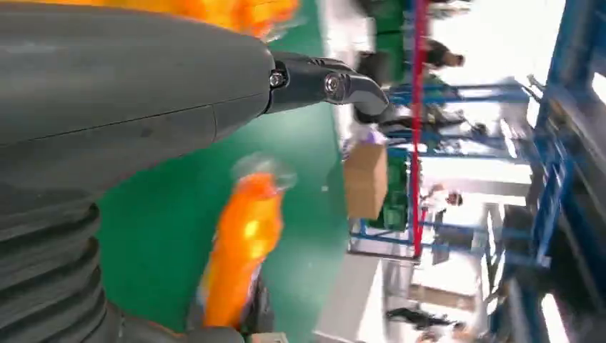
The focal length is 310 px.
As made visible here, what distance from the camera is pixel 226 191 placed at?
51.6cm

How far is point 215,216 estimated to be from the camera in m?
0.49

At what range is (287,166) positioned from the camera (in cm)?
69.3
